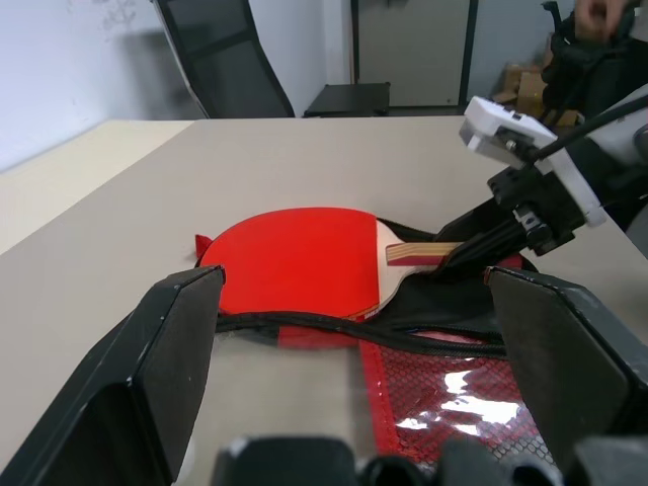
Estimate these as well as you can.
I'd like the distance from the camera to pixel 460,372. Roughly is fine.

0.24 meters

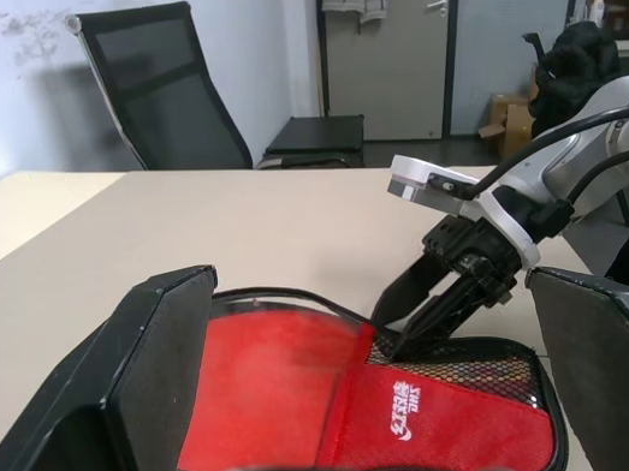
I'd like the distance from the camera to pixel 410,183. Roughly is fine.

0.30 meters

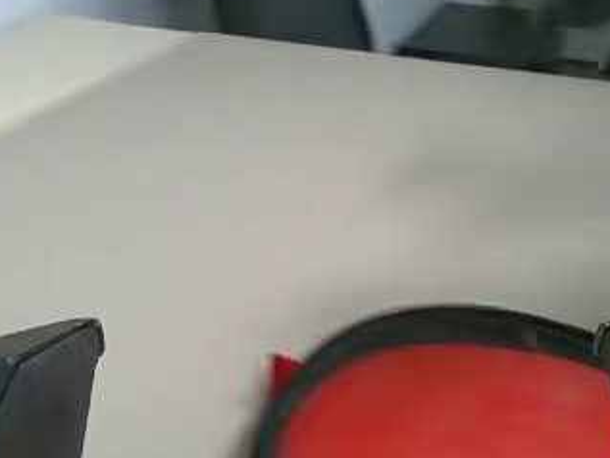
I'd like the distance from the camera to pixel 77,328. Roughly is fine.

0.10 meters

